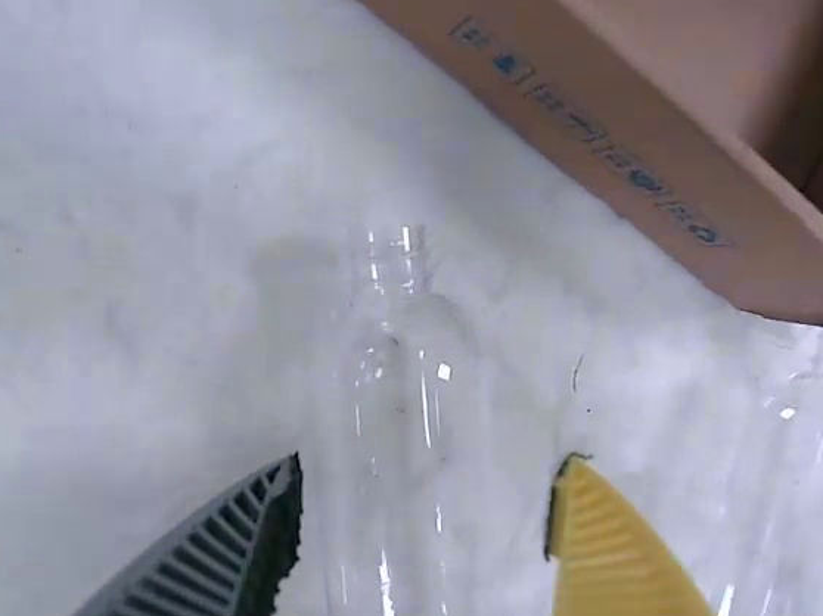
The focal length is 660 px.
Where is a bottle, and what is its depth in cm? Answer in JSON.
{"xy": [401, 491], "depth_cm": 18.1}
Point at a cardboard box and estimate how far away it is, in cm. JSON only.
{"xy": [670, 90], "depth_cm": 12.4}
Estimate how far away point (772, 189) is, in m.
0.134
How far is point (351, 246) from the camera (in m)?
0.168
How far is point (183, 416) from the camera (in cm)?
16.3
